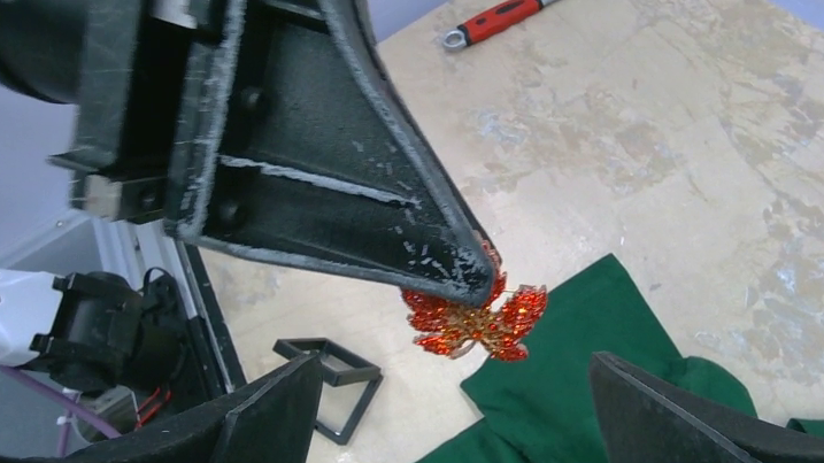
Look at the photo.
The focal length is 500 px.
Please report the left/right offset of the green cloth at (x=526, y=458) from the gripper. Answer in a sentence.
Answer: The lateral shift required before the jaws line up with the green cloth at (x=526, y=458) is 5.2 centimeters right.
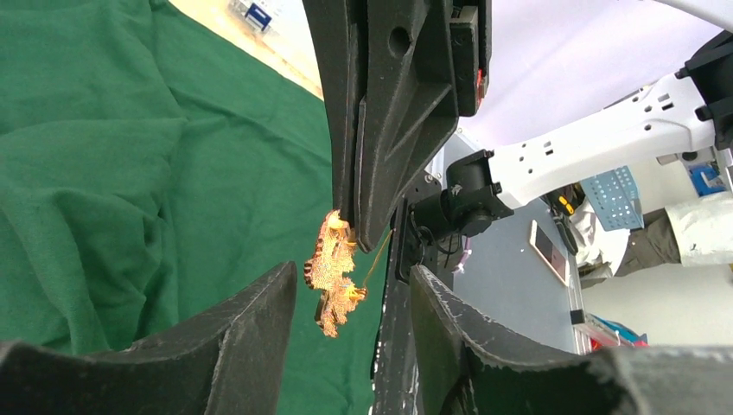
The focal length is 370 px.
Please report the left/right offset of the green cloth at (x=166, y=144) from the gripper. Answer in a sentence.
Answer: The lateral shift required before the jaws line up with the green cloth at (x=166, y=144) is 14.6 centimeters left.
